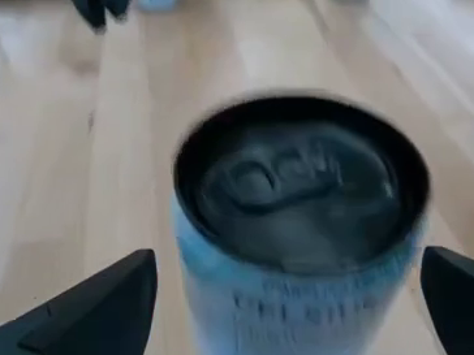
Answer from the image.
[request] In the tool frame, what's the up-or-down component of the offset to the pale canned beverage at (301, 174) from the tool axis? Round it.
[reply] up: 3 cm
